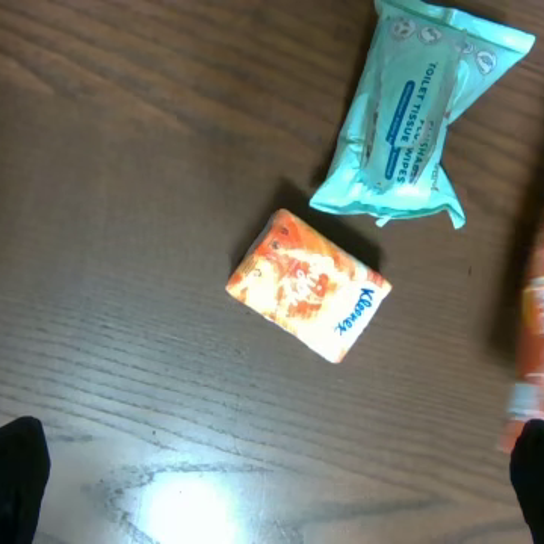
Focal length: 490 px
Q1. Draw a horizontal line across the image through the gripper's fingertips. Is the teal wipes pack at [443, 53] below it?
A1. no

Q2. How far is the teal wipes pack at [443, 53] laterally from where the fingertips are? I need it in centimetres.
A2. 8.3 cm right

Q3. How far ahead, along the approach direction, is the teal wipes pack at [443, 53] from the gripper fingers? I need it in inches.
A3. 7.7 in

